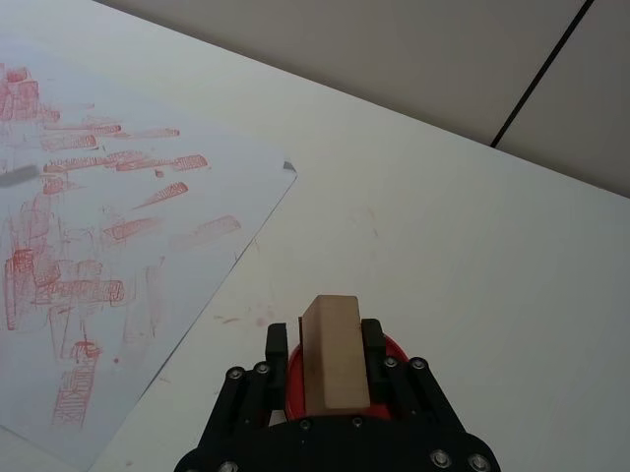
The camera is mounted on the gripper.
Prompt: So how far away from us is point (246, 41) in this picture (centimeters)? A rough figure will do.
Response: It's 34 centimetres away.

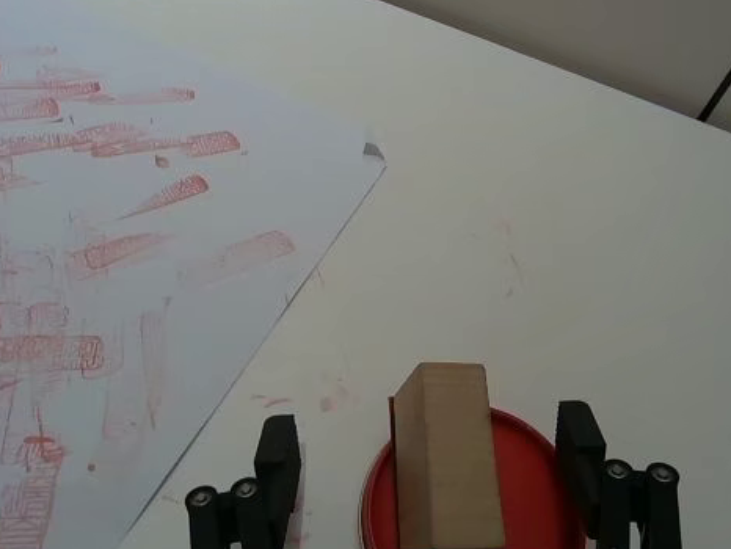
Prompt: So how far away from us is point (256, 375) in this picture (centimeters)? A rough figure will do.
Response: It's 21 centimetres away.

